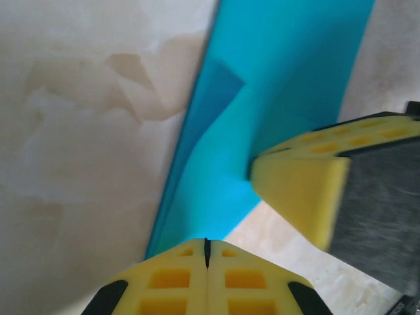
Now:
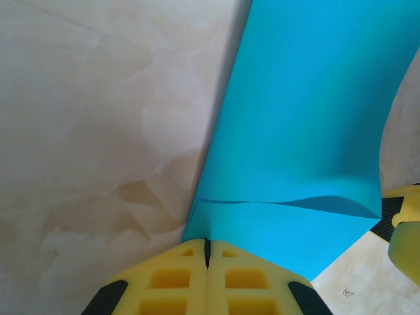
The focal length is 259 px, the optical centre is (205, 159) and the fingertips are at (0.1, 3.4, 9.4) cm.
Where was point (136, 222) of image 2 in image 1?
[128, 102]
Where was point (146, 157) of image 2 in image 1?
[141, 29]
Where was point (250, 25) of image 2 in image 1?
out of view
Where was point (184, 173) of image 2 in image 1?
[178, 58]
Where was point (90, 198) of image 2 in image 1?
[80, 61]
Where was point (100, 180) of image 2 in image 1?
[92, 42]
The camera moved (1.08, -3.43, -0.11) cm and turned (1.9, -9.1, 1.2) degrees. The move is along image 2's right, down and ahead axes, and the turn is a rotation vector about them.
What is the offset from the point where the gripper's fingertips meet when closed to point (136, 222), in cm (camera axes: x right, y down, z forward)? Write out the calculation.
Match in image 1: (128, 102)
Lens distortion: small
Without the rotation = (128, 102) rotated by (-1.9, 9.1, -1.2) degrees = (170, 114)
Parallax in y = 114 - 222 = -108 px
Pixels from centre = 114 - 159 = -45 px
Depth = (focal length * move down - pixels from centre * move ahead) / parallax = (259 * (-3.43) - (-45) * (-0.11)) / (-108) = (-888.37 - 4.95) / (-108) = -893.32 / (-108) = 8.3 cm
Right of the camera = (x - centre x) * depth / focal length = (136 - 205) * 8.3 / 259 = -2.2 cm
Down from the camera = (y - centre y) * depth / focal length = (222 - 159) * 8.3 / 259 = 2.0 cm
From the fingertips = (right, down, depth) - fingertips = (-2.2, 2.0, 8.3) - (0.1, 3.4, 9.4) = (-2.3, -1.4, -1.1) cm
Would the fingertips close on that exact spot? maybe
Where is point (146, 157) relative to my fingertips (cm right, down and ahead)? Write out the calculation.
Match in image 1: (141, 29)
Lens distortion: small
Without the rotation = (141, 29) rotated by (-1.9, 9.1, -1.2) degrees = (182, 44)
Parallax in y = 44 - 157 = -113 px
Pixels from centre = 44 - 159 = -115 px
Depth = (focal length * move down - pixels from centre * move ahead) / parallax = (259 * (-3.43) - (-115) * (-0.11)) / (-113) = (-888.37 - 12.65) / (-113) = -901.02 / (-113) = 8.0 cm
Right of the camera = (x - centre x) * depth / focal length = (146 - 205) * 8.0 / 259 = -1.8 cm
Down from the camera = (y - centre y) * depth / focal length = (157 - 159) * 8.0 / 259 = -0.1 cm
From the fingertips = (right, down, depth) - fingertips = (-1.8, -0.1, 8.0) - (0.1, 3.4, 9.4) = (-1.9, -3.5, -1.4) cm
Would the fingertips close on that exact spot? no
